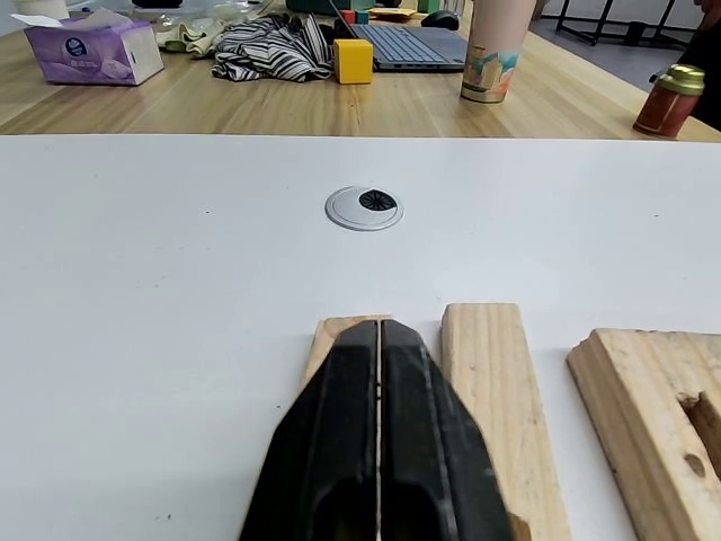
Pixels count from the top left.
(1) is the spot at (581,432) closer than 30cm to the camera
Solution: yes
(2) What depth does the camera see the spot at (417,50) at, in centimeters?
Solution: 61cm
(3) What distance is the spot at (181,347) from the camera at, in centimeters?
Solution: 18cm
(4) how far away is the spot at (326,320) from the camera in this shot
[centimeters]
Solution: 16cm
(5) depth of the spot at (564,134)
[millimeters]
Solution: 409mm
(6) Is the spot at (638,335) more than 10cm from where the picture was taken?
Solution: yes
